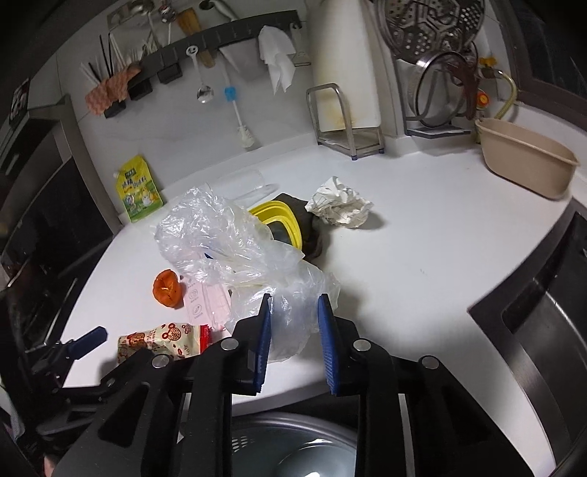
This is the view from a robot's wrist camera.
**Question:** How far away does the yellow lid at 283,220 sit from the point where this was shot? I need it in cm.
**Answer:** 21.1 cm.

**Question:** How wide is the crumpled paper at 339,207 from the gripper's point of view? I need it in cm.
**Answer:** 6.1 cm.

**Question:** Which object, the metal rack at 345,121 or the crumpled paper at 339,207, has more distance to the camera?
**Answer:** The metal rack.

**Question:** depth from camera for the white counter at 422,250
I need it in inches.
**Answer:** 7.8 in.

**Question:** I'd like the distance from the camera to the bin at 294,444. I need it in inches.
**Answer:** 6.1 in.

